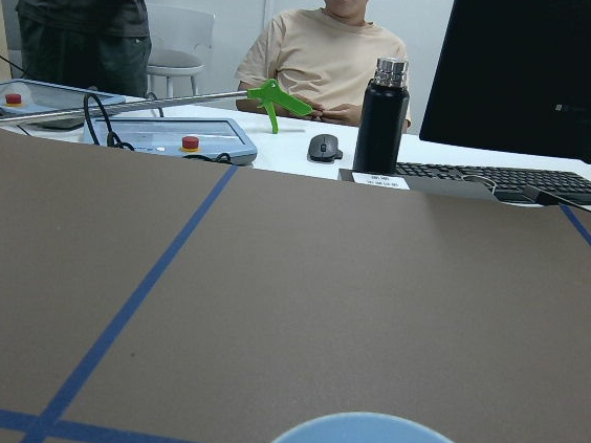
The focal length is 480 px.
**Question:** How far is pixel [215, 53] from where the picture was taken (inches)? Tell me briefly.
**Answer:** The distance between the lens and pixel [215, 53] is 86in.

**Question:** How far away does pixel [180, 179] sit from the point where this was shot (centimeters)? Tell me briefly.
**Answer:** The camera is separated from pixel [180, 179] by 54cm.

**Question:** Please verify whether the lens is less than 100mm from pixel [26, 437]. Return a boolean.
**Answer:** false

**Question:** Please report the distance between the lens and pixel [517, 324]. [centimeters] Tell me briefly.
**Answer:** The z-distance from the camera to pixel [517, 324] is 36cm.

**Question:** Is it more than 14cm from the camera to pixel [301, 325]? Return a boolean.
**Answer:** true

